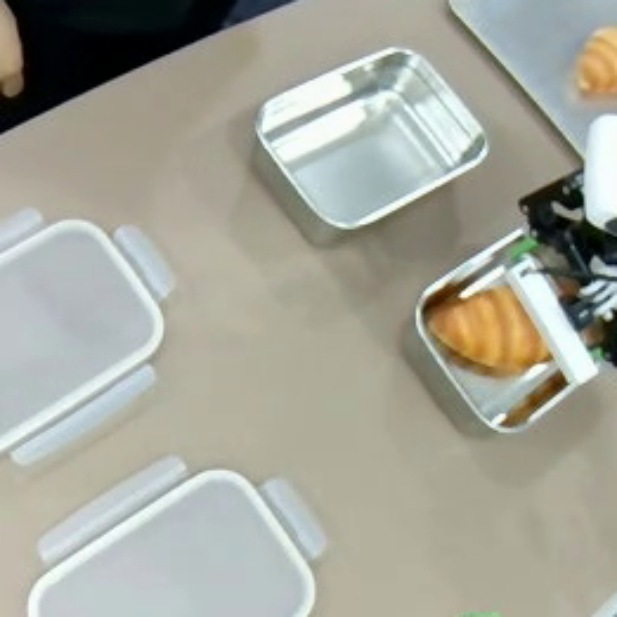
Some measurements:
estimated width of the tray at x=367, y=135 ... 13.0 centimeters
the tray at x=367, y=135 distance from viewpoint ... 72.4 centimeters
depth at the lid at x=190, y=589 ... 59.6 centimeters
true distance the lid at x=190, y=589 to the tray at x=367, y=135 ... 41.9 centimeters
